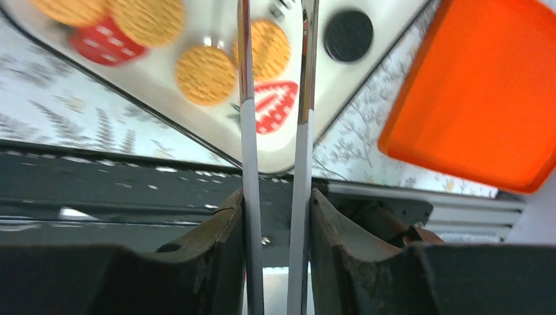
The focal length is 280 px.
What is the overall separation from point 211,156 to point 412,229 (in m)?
0.212

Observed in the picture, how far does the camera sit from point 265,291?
360 millimetres

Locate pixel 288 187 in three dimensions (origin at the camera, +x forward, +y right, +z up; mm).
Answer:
(310, 9, -29)

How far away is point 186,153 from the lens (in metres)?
0.263

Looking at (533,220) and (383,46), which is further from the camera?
(533,220)

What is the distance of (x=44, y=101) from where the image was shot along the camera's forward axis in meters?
0.214

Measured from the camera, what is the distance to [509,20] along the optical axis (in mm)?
309

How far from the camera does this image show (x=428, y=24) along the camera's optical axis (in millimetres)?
284

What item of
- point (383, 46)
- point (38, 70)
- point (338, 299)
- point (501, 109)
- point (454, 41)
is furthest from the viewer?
point (501, 109)

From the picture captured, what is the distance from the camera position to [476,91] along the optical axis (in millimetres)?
337

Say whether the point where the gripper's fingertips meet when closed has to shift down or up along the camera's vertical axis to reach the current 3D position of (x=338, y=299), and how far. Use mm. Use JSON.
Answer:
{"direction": "down", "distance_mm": 17}

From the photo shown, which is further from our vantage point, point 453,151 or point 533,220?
point 533,220

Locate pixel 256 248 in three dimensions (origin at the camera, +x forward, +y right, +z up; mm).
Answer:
(122, -11, -38)

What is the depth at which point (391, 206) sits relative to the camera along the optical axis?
35.8 centimetres

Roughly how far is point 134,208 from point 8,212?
0.312 ft

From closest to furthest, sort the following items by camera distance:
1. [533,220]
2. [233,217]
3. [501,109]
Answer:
[233,217] → [501,109] → [533,220]

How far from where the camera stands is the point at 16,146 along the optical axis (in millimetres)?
220

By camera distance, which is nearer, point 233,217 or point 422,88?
point 233,217

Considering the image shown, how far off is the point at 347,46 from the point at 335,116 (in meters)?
0.065

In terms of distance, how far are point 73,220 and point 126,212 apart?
0.145ft

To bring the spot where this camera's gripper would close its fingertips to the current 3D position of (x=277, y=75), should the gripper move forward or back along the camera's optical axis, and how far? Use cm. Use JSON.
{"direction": "forward", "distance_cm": 9.6}

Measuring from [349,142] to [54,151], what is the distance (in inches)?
10.79

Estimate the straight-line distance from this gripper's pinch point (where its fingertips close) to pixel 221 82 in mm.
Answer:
128

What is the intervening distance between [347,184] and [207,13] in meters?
0.229

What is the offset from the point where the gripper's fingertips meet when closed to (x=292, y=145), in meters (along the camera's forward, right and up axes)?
(0.138, 0.013, 0.034)

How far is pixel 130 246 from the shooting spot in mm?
278

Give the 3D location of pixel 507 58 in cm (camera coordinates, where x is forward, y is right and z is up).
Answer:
(33.1, 26.8, 12.1)
